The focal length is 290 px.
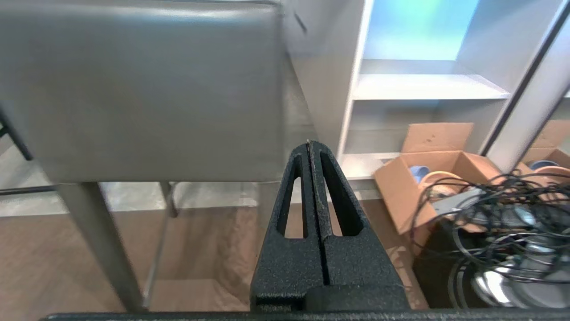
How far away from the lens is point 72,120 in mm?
388

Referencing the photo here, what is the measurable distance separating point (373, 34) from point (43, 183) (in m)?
1.506

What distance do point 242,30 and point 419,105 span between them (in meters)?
1.239

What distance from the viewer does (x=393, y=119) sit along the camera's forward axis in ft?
4.641

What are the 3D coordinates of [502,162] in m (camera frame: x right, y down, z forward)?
(0.804, 0.003, 1.065)

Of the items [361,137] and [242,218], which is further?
[361,137]

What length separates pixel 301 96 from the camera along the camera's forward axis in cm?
193.5

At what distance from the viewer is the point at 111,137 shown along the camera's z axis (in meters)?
0.407

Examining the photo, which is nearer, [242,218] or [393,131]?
[242,218]

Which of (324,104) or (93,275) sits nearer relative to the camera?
(93,275)

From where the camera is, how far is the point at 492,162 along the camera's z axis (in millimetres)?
1111

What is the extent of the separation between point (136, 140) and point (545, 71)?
1169 mm

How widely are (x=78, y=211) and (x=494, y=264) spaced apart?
874 millimetres

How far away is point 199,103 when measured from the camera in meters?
0.385

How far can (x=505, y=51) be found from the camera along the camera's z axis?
1.004m

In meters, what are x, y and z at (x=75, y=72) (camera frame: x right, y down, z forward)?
(-0.262, -0.110, 0.348)

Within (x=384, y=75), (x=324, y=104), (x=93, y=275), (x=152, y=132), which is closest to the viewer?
(x=152, y=132)

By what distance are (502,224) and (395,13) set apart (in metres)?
0.844

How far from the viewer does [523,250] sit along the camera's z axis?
2.201 feet

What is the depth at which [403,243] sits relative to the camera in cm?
105.0

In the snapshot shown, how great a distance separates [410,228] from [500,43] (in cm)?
75.2

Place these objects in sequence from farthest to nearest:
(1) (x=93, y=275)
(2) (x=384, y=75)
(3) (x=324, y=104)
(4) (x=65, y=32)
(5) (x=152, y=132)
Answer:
(3) (x=324, y=104) > (2) (x=384, y=75) > (1) (x=93, y=275) > (5) (x=152, y=132) > (4) (x=65, y=32)

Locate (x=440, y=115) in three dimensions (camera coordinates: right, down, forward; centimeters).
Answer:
(72.6, -21.9, 136.1)
